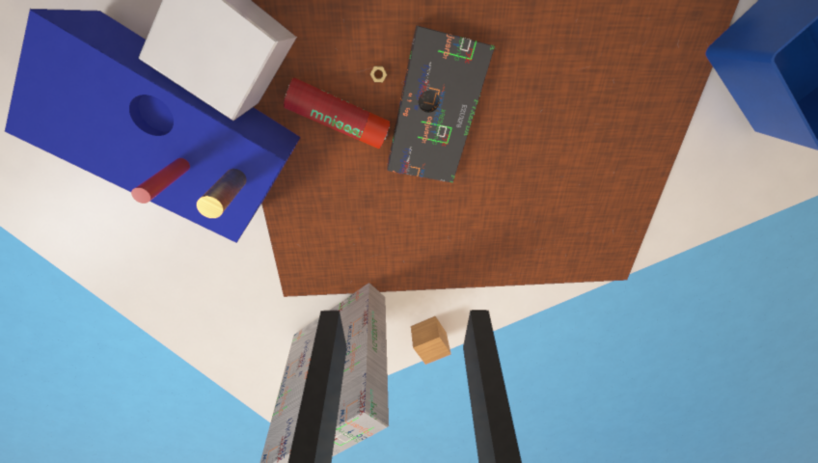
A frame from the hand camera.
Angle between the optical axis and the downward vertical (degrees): 31°
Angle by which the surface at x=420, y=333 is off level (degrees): 90°
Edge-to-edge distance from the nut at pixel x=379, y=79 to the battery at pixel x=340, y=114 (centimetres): 2.0cm
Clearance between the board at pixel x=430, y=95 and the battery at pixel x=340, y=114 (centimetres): 0.5cm
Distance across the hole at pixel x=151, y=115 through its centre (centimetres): 2.3cm
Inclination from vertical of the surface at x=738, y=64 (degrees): 0°
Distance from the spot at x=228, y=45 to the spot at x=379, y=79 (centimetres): 9.5cm
